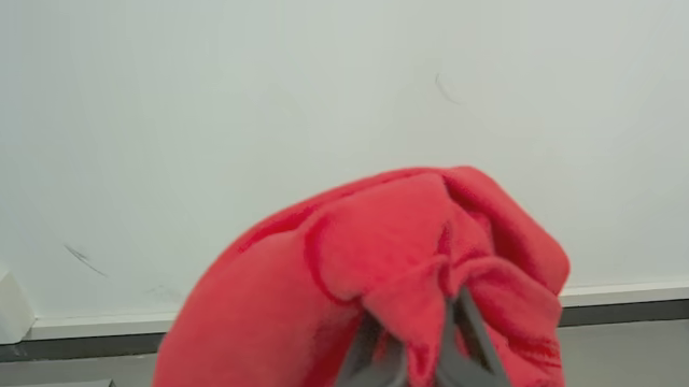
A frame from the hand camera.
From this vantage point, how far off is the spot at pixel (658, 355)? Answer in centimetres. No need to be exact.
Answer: 69
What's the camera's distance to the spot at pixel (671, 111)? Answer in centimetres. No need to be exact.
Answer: 60
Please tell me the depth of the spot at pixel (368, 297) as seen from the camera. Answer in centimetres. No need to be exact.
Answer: 9
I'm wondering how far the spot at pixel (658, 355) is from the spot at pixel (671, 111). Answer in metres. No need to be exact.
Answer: 0.35
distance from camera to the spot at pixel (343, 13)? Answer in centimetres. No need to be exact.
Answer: 57
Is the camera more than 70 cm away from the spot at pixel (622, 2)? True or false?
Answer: false
